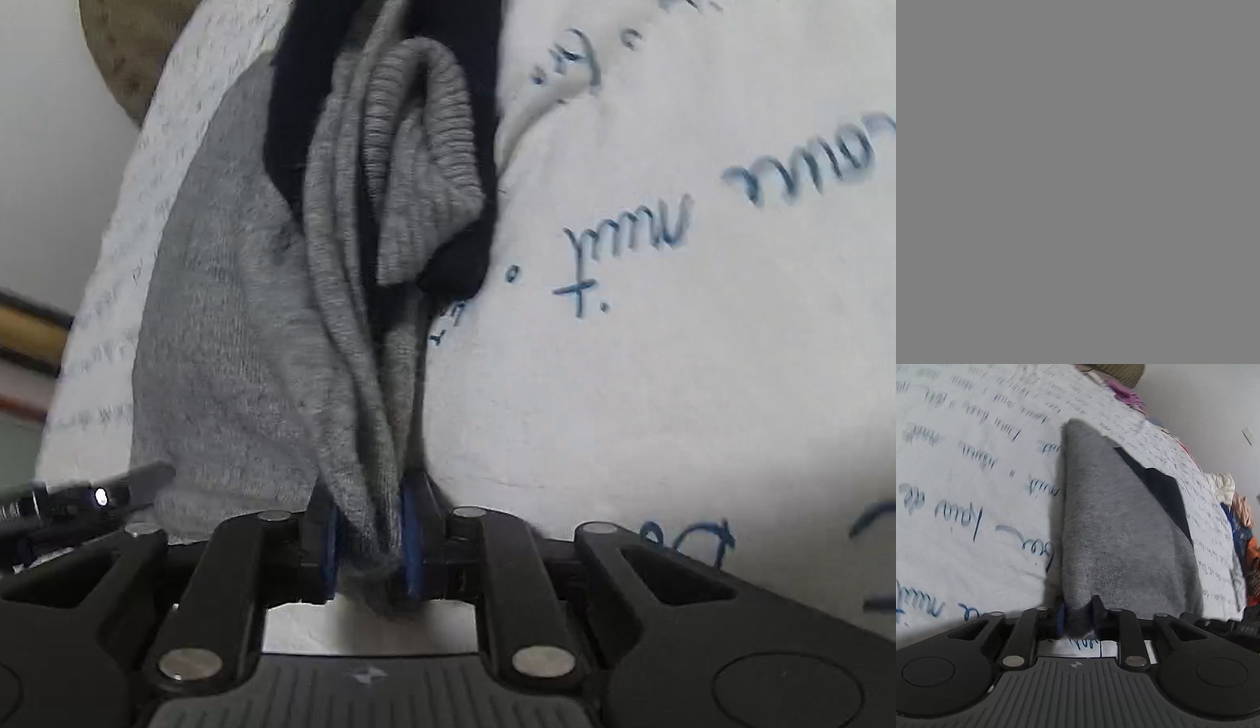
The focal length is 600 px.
(1) What is the Euclidean distance between the sheet at 739,210 and point 688,257 (centimeters)?
Solution: 1.5
(2) How far is point 478,112 from where the picture was taken (centimeters)?
Solution: 16.6
(3) what is distance of the sock at 377,195 to the camera
Report lengths in centimeters.
Solution: 16.0
(4) Need the closer of point 688,257 and point 478,541 to the camera.
Solution: point 478,541
(5) Could you estimate how far the sheet at 739,210 is from the camera (centimeters)?
Solution: 11.0
(6) Find the distance between point 733,186 and the camera. Report lengths in centimeters.
Solution: 11.2
(7) What is the depth value of point 785,48 (centimeters)?
Solution: 10.6
(8) Point 479,467 is how far from the camera (centimeters)?
Solution: 14.4
